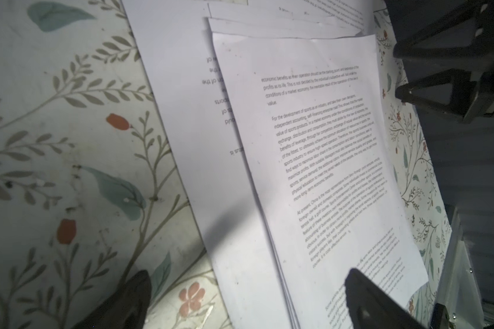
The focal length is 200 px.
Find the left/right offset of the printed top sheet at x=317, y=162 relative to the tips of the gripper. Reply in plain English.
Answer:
Compared with the fingertips, the printed top sheet at x=317, y=162 sits off to the side by 6 cm to the right.
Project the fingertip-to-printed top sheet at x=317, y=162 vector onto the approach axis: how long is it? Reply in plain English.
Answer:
Along the tool axis, the printed top sheet at x=317, y=162 sits beyond the tool tip by 10 cm.
